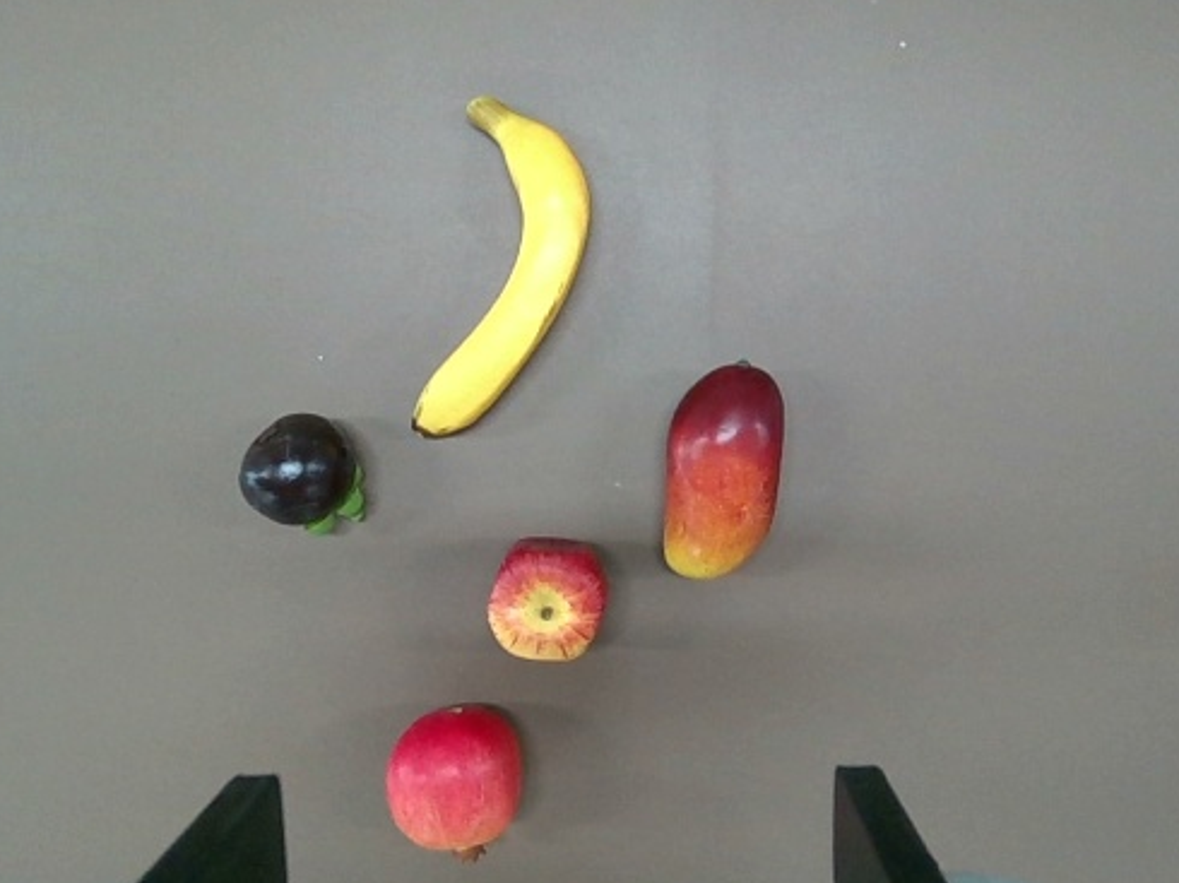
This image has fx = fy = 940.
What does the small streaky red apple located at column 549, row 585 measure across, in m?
Probably around 0.061 m.

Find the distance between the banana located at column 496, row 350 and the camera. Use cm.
Roughly 50.6 cm.

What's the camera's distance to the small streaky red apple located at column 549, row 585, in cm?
Roughly 49.6 cm.

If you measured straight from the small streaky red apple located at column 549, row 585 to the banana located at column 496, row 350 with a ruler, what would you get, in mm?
Straight line: 130 mm.

